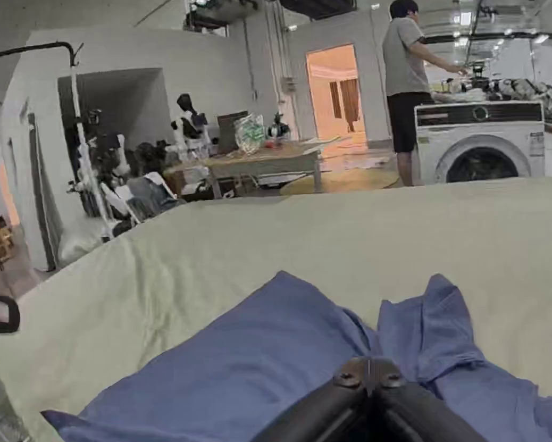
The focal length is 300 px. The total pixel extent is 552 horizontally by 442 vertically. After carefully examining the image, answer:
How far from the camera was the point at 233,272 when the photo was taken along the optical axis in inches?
25.27

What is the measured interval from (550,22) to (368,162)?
6475 mm

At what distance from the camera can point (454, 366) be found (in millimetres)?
236

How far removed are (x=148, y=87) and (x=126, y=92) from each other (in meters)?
0.587

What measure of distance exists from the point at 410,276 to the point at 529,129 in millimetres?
1052

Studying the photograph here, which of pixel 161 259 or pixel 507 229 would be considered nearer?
pixel 507 229

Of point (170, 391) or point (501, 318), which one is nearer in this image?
point (501, 318)

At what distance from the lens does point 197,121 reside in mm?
3826

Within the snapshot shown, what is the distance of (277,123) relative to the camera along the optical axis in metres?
3.994

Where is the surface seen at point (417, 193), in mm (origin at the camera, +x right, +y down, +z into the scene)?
(450, -91, 895)

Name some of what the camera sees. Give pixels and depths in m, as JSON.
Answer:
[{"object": "shirt", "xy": [232, 372], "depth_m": 0.354}]

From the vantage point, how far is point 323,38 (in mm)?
5681

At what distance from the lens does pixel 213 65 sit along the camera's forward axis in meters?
5.509

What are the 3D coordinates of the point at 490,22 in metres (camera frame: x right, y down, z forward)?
(4.851, -5.129, 5.091)

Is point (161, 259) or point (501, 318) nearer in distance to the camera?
point (501, 318)

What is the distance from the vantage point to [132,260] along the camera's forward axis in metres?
0.882

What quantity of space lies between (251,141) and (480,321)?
1285 millimetres

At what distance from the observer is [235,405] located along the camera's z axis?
303 millimetres
